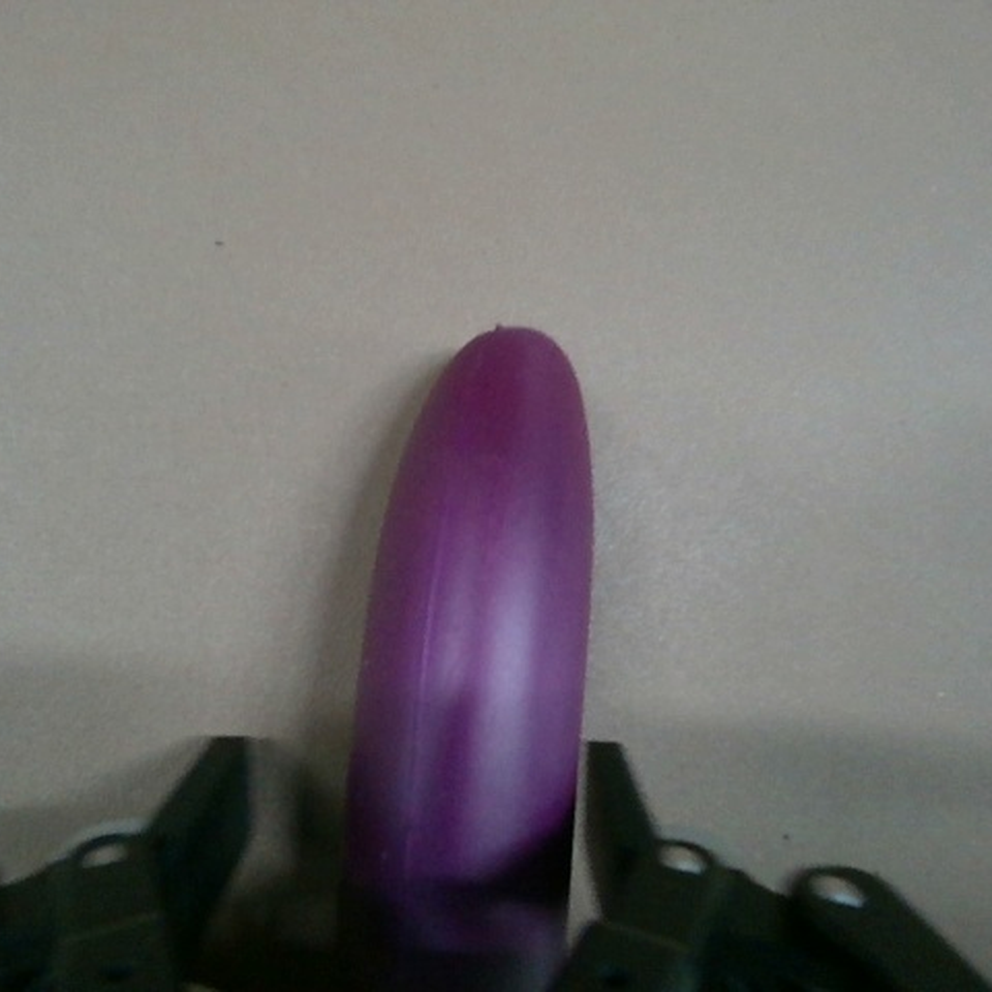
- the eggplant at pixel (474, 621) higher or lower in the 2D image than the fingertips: higher
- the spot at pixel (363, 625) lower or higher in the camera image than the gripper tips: higher
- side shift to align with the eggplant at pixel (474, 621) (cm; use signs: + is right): 1
